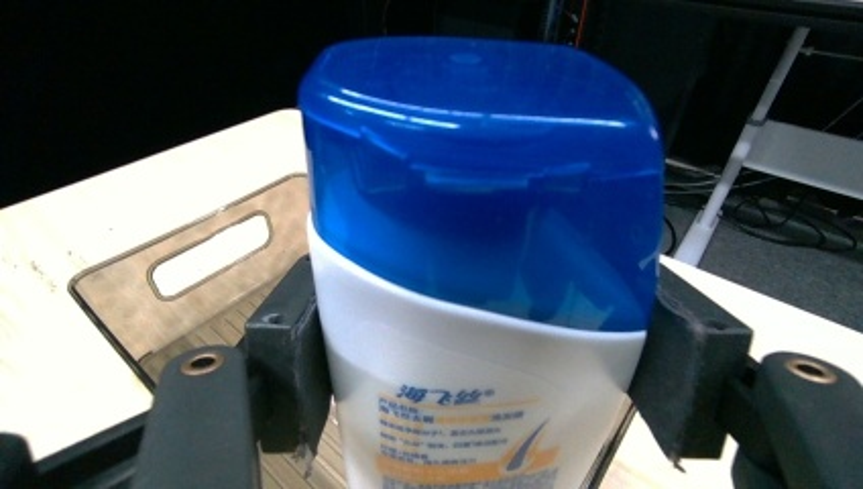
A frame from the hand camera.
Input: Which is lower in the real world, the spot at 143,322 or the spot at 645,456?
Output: The spot at 645,456
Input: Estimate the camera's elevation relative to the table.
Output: Around 24.0 centimetres
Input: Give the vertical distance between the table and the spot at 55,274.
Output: Around 0.0 centimetres
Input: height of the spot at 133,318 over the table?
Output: Around 3.5 centimetres
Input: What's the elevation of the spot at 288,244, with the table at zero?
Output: Around 2.3 centimetres
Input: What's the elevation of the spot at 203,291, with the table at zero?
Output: Around 2.5 centimetres
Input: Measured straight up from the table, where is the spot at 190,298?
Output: Around 2.6 centimetres
